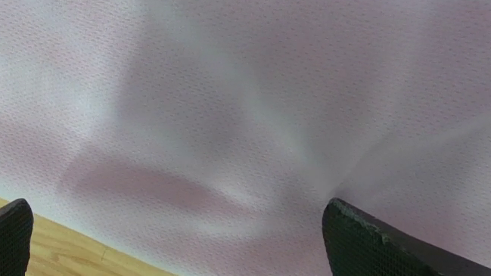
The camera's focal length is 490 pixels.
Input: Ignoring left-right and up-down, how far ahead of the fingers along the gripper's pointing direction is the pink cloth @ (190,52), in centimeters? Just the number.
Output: 2.6
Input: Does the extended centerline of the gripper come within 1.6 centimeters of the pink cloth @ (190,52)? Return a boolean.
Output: False
